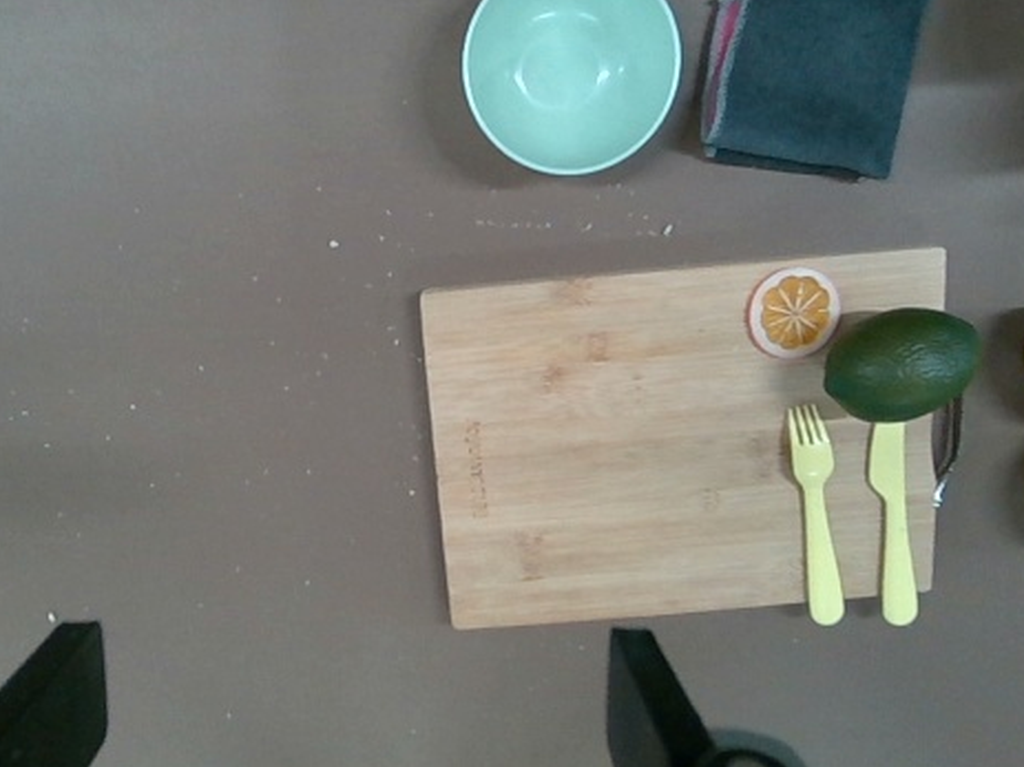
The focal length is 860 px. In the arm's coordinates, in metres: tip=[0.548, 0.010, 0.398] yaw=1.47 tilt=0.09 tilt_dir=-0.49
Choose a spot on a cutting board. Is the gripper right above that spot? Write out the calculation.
Cutting board: pixel (615, 478)
Going straight down, the gripper lands at: (418, 312)
Error right in the picture ≈ 0.129 m
Error up in the picture ≈ -0.111 m
Picture right, in the arm's axes = (cos(yaw), sin(yaw)) = (cos(1.47), sin(1.47)) = (0.101, 0.995)
Picture up, in the arm's axes = (-sin(yaw), cos(yaw)) = (-0.995, 0.101)
Move = error right * picture right + error up * picture up = 0.129 * (0.101, 0.995) + (-0.111) * (-0.995, 0.101) = (0.123, 0.117) m
New position = tip + move = (0.548, 0.010) + (0.123, 0.117) = (0.671, 0.127) m
Distance to move = sqrt(0.123^2 + 0.117^2) = 0.170 m
Lined up (within 0.02 m)? 0.170 >= 0.02, so no
